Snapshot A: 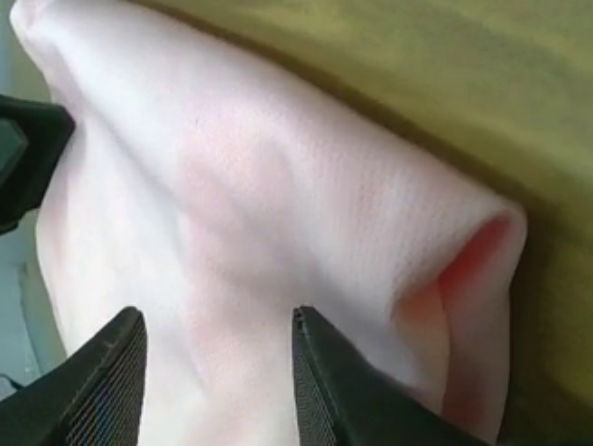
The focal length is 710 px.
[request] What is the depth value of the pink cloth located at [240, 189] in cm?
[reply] About 15.7 cm from the camera.
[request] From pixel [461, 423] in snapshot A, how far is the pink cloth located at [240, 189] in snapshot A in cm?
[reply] It comes to 7.1 cm.
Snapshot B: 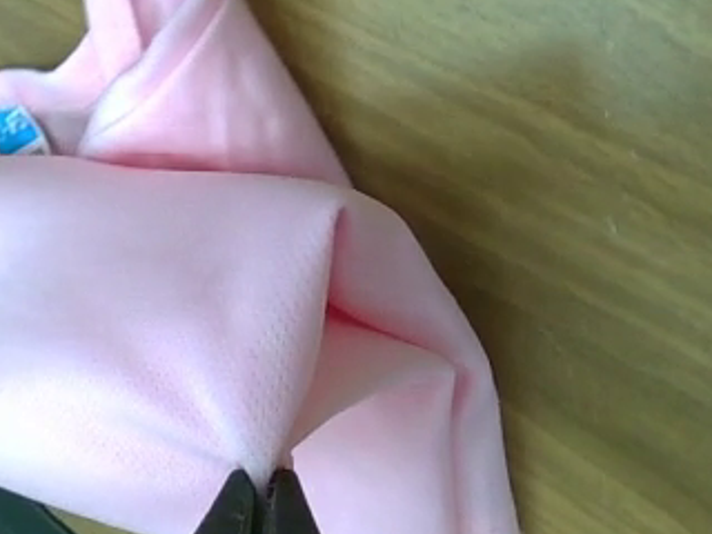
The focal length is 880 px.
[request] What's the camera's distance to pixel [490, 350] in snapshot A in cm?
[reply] 10.6 cm or so.
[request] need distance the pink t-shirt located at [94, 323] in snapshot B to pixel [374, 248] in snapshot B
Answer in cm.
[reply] Approximately 5.6 cm.
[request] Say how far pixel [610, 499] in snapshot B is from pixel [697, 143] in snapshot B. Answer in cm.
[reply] It's about 8.8 cm.
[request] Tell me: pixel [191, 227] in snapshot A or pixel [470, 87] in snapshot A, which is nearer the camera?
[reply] Pixel [470, 87] in snapshot A is nearer the lens.
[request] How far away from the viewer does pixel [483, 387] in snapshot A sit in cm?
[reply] Looks like 10.8 cm.
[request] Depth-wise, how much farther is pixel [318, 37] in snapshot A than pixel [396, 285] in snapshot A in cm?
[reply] About 3.6 cm.
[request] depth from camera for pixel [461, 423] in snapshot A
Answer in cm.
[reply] Around 11.1 cm.
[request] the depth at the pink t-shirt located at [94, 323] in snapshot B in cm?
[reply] About 16.5 cm.
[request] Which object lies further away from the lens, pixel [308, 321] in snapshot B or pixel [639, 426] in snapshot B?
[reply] Pixel [639, 426] in snapshot B is farther.
